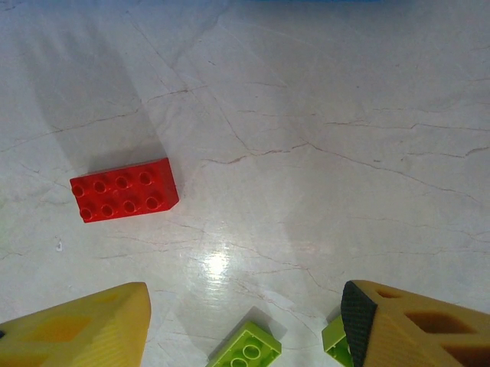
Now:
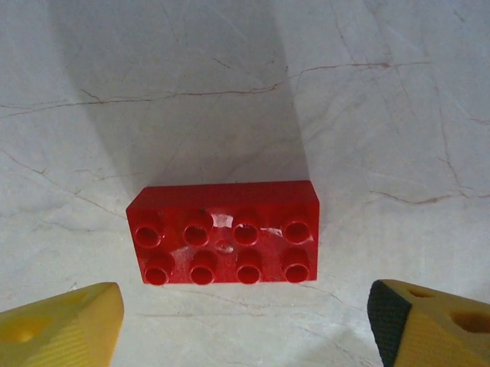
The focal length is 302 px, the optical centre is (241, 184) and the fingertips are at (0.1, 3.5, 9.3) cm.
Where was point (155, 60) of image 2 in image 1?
[82, 106]
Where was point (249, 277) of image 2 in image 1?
[129, 208]
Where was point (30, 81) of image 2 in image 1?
[28, 124]
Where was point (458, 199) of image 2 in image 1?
[251, 157]
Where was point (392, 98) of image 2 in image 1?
[194, 106]
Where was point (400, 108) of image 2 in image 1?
[200, 110]
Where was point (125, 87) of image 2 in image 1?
[70, 121]
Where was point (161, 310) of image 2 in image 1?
[109, 253]
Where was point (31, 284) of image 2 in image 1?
[37, 242]
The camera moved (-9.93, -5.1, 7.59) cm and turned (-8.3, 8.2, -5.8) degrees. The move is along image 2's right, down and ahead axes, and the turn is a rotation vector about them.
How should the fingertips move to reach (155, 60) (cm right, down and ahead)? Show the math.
Same point in image 1: (82, 106)
Lens distortion: small
Without the rotation = (82, 106) rotated by (8.3, -8.2, 5.8) degrees = (23, 26)
Parallax in x = 23 - 155 = -132 px
Pixels from centre = 23 - 241 = -218 px
Depth = (focal length * move right - pixels from centre * move ahead) / parallax = (302 * (-9.93) - (-218) * 7.59) / (-132) = (-2998.86 - (-1654.62)) / (-132) = -1344.24 / (-132) = 10.2 cm
Right of the camera = (x - centre x) * depth / focal length = (155 - 241) * 10.2 / 302 = -2.9 cm
Down from the camera = (y - centre y) * depth / focal length = (60 - 184) * 10.2 / 302 = -4.2 cm
Offset = (right, down, depth) - fingertips = (-2.9, -4.2, 10.2) - (0.1, 3.5, 9.3) = (-3.0, -7.7, 0.9) cm
Would the fingertips close on that exact spot? no
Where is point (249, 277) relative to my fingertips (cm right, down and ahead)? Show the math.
Same point in image 1: (129, 208)
Lens distortion: small
Without the rotation = (129, 208) rotated by (8.3, -8.2, 5.8) degrees = (77, 150)
Parallax in x = 77 - 249 = -172 px
Pixels from centre = 77 - 241 = -164 px
Depth = (focal length * move right - pixels from centre * move ahead) / parallax = (302 * (-9.93) - (-164) * 7.59) / (-172) = (-2998.86 - (-1244.76)) / (-172) = -1754.1 / (-172) = 10.2 cm
Right of the camera = (x - centre x) * depth / focal length = (249 - 241) * 10.2 / 302 = 0.3 cm
Down from the camera = (y - centre y) * depth / focal length = (277 - 184) * 10.2 / 302 = 3.1 cm
Offset = (right, down, depth) - fingertips = (0.3, 3.1, 10.2) - (0.1, 3.5, 9.3) = (0.2, -0.4, 0.9) cm
Would the fingertips close on that exact spot? maybe
